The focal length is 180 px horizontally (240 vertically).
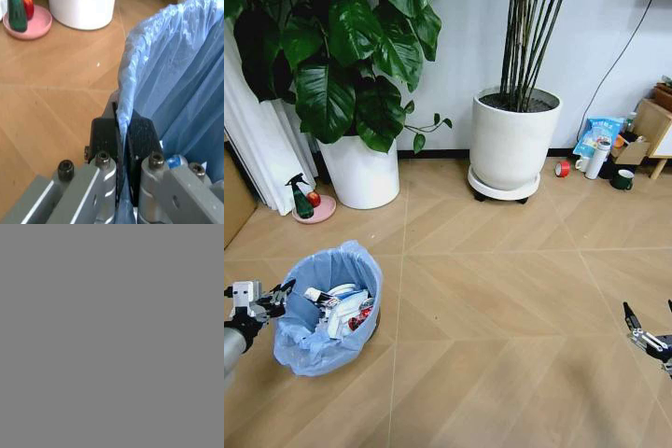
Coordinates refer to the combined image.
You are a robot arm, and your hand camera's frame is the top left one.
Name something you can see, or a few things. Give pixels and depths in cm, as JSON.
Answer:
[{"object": "crinkled liner", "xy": [207, 84], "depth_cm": 20.0}]

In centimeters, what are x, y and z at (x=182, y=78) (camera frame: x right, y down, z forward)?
(7.3, -2.6, 19.3)

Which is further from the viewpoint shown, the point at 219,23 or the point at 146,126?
the point at 219,23

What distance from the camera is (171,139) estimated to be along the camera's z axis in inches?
9.77

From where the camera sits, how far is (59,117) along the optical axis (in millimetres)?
600

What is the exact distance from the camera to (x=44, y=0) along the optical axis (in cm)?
99.2

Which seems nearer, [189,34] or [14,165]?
[189,34]

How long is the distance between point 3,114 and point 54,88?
18.1 centimetres

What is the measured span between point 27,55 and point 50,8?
11.49 inches

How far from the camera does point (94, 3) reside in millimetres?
833

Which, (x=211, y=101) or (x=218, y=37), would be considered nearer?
(x=218, y=37)

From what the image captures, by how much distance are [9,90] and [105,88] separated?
0.350m

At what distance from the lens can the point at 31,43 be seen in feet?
2.547

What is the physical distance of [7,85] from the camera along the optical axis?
0.631 metres

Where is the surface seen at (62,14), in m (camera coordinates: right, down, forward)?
(-0.238, -0.351, 0.862)

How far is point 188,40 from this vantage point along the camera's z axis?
16.6cm

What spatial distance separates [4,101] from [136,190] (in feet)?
2.068

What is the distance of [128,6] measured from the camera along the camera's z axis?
3.711ft
